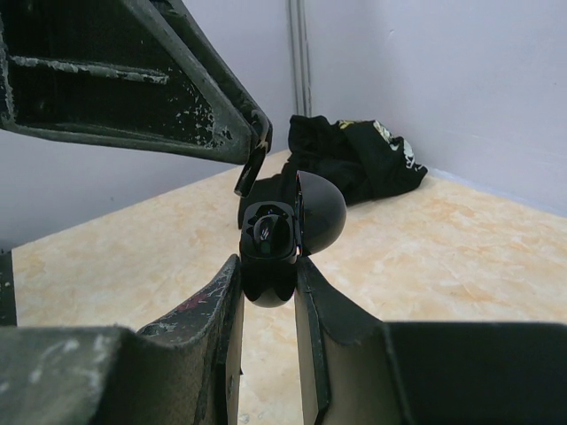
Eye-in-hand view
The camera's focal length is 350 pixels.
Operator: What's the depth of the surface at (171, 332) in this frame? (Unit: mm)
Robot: 73 millimeters
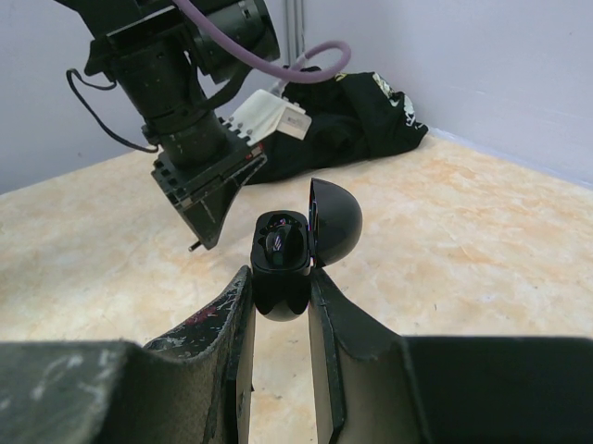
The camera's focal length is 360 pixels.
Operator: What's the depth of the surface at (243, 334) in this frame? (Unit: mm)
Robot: 98 millimeters
